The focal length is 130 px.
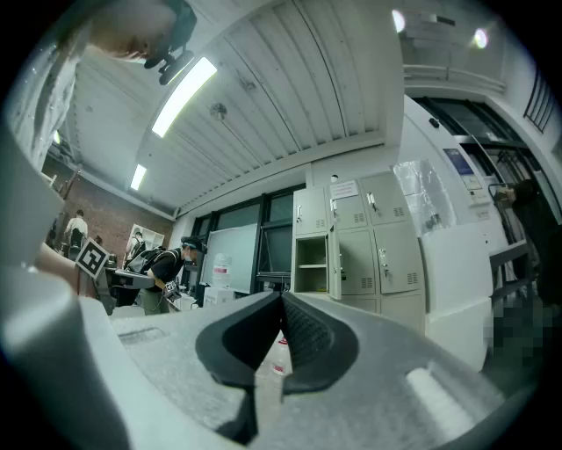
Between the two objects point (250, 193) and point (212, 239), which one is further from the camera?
point (212, 239)

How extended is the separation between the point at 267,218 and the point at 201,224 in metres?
2.52

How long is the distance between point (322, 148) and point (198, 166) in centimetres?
234.8

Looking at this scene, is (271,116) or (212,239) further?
(212,239)

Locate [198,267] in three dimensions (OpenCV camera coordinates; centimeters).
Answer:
(-196.2, 100.8, 281.4)

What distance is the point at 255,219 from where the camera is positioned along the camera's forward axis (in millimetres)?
2615

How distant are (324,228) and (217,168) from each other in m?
2.40

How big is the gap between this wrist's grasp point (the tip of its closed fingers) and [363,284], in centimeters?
88.6

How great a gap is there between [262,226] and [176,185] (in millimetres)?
2583

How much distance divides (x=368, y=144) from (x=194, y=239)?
250.5cm

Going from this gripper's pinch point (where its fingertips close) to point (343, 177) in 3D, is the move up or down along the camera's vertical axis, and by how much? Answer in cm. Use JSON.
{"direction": "up", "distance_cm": 68.3}

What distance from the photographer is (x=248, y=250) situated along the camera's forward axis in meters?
2.33

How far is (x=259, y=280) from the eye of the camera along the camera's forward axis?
1946 mm

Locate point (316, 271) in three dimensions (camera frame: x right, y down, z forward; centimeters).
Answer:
(35.5, 45.1, 125.2)

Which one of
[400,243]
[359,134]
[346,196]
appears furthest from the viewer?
[359,134]

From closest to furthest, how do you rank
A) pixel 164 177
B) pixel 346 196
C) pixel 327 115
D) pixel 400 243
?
pixel 400 243 < pixel 346 196 < pixel 327 115 < pixel 164 177

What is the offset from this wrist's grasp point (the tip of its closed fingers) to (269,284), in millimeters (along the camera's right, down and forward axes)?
(-187, 933, 2009)

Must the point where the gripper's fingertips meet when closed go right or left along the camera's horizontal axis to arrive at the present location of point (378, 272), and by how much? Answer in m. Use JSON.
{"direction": "right", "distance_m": 0.627}

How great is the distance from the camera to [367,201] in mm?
902

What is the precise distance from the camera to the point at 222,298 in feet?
5.02

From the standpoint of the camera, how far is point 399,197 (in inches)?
30.70

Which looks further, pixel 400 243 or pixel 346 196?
pixel 346 196

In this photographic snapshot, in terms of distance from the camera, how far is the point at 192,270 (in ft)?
9.99

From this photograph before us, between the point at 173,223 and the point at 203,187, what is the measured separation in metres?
2.34

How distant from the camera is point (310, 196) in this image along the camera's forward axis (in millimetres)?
1175

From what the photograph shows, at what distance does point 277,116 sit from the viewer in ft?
4.80

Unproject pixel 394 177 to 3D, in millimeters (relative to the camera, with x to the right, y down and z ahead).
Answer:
(922, -393, 843)
